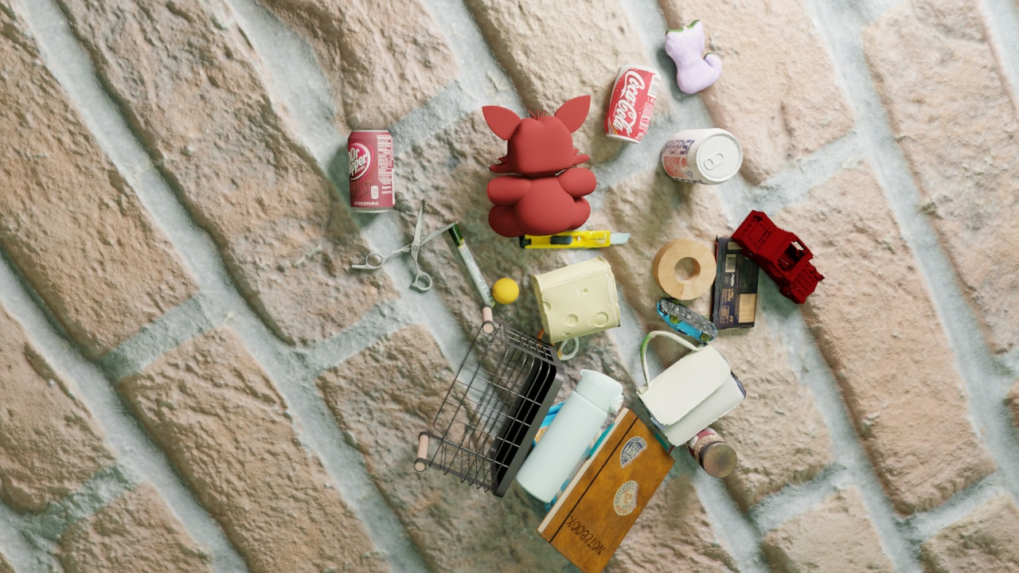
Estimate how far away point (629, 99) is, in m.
1.037
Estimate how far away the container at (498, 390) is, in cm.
107.6
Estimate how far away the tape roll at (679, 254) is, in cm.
114.6
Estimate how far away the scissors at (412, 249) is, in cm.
109.2
